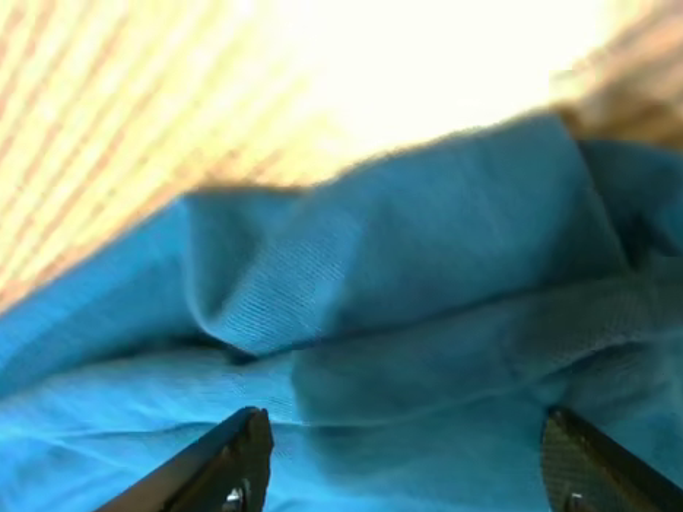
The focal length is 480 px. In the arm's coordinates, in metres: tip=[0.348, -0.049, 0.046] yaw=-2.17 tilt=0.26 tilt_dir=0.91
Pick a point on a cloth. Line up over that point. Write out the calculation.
Cloth: at (523, 272)
Spot straight below the gripper: (425, 375)
Error right in the image ≈ 0.020 m
Error up in the image ≈ 0.024 m
Image right, in the arm's axes = (cos(yaw), sin(yaw)) = (cos(-2.17), sin(-2.17)) = (-0.564, -0.826)
Image up, in the arm's axes = (-sin(yaw), cos(yaw)) = (0.826, -0.564)
Move = error right × image right + error up × image up = 0.020 × (-0.564, -0.826) + 0.024 × (0.826, -0.564) = (0.009, -0.030) m
New position = tip + move = (0.348, -0.049) + (0.009, -0.030) = (0.357, -0.079) m
Length of the move = √(0.009² + (-0.030)²) = 0.031 m
Already lined up (within 0.02 m)? 0.031 ≥ 0.02, so no
